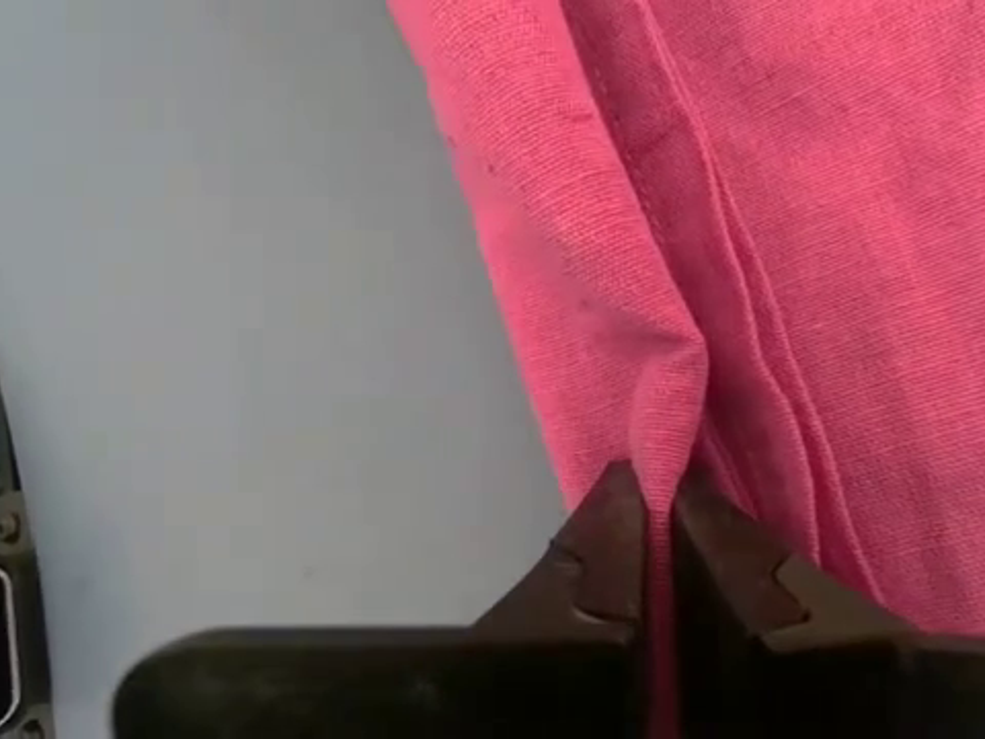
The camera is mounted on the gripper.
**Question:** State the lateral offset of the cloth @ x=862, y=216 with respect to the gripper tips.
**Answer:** 34 mm to the right

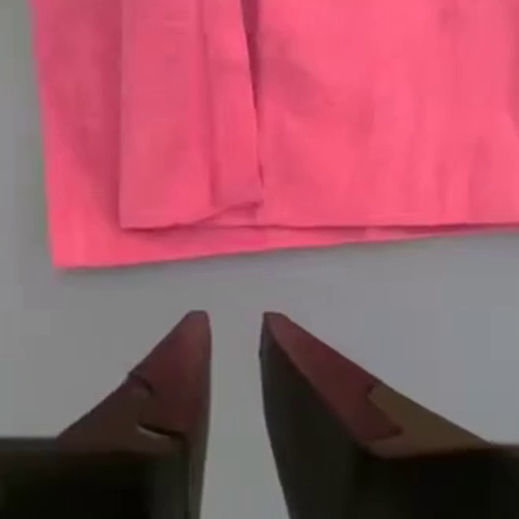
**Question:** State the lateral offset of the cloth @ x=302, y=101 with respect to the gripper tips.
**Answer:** 32 mm to the right

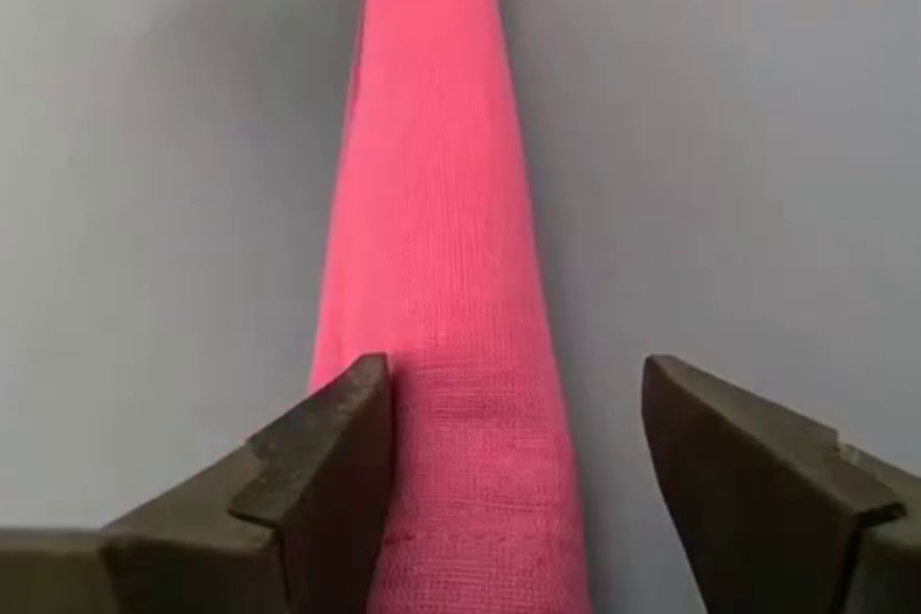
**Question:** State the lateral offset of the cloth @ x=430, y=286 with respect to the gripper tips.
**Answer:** 15 mm to the left

